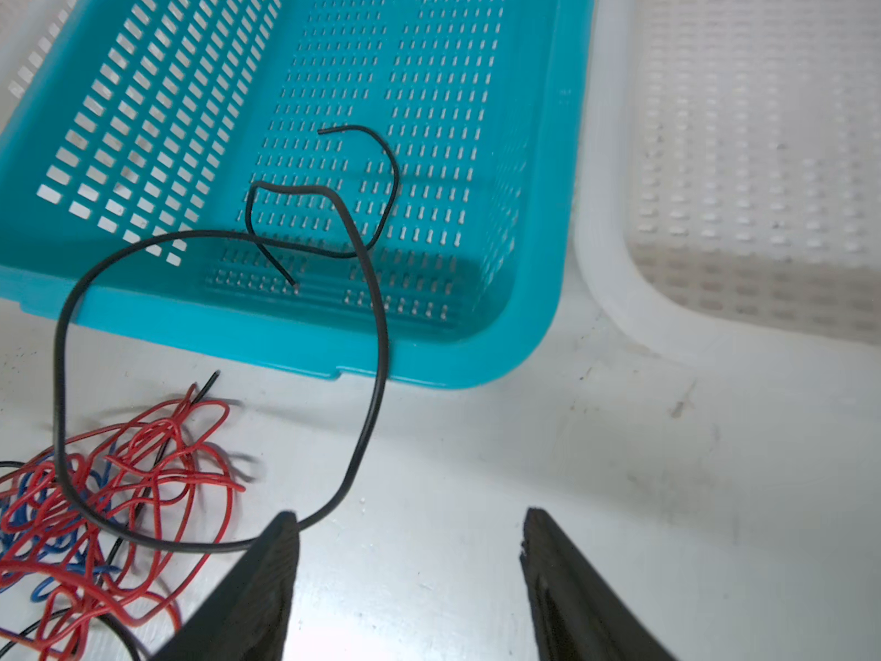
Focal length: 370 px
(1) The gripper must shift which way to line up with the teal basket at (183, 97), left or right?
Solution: left
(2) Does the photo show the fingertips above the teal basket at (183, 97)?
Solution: no
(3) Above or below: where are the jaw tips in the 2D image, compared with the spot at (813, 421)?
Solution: below
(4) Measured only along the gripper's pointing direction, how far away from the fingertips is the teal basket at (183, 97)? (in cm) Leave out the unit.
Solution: 22.7
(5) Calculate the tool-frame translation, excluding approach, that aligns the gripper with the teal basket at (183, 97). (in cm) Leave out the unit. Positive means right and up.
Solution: -15.5, 10.4
